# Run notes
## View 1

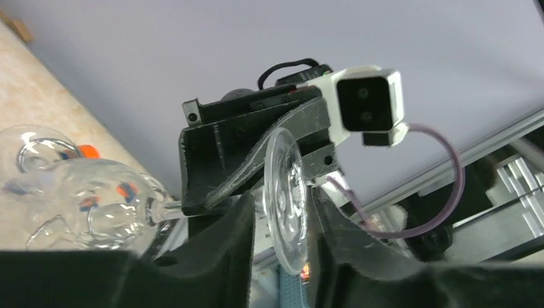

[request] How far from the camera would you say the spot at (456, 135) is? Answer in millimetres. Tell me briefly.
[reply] 815 millimeters, roughly.
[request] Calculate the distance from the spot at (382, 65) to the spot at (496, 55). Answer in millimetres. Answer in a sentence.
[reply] That's roughly 244 millimeters.
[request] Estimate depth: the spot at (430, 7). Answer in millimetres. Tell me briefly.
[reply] 699 millimeters.
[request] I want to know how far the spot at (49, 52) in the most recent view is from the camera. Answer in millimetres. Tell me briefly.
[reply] 867 millimeters from the camera.
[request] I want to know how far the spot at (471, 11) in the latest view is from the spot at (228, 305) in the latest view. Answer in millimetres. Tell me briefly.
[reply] About 823 millimeters apart.
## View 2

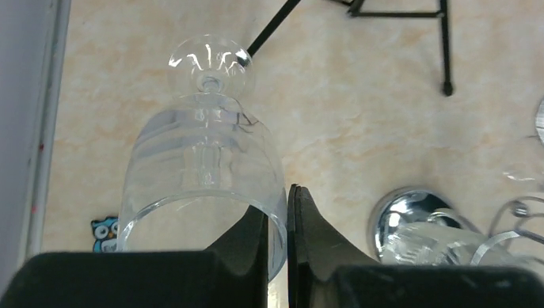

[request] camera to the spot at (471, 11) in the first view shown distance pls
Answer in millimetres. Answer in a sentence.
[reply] The camera is 692 millimeters from the spot at (471, 11) in the first view shown.
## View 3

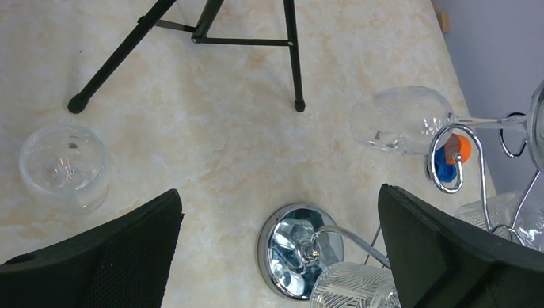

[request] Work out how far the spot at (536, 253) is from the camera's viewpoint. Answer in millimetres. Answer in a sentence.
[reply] It's roughly 77 millimeters from the lens.
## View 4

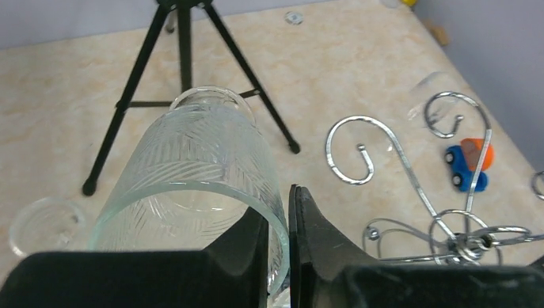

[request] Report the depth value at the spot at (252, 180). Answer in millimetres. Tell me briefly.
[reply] Roughly 124 millimeters.
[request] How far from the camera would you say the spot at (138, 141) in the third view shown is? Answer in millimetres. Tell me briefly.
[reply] 472 millimeters.
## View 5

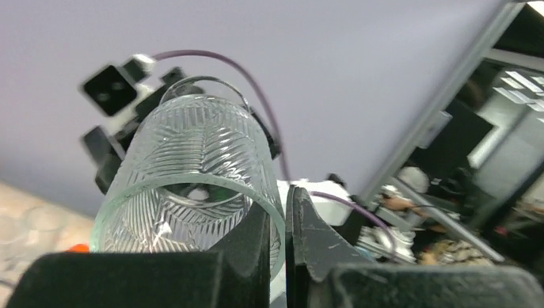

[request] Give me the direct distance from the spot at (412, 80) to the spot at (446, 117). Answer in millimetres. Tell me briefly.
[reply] 208 millimeters or so.
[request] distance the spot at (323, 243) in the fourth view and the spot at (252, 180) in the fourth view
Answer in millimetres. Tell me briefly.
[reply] Approximately 44 millimeters.
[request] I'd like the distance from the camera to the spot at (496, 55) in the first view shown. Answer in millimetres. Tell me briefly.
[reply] 722 millimeters.
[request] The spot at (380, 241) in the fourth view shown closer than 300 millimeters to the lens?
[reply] No
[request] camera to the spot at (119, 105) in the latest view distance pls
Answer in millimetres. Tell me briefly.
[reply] Roughly 343 millimeters.
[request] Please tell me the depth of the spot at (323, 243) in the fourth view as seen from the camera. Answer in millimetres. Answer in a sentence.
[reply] I'd estimate 88 millimeters.
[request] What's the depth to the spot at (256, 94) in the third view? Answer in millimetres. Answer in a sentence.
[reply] It's 570 millimeters away.
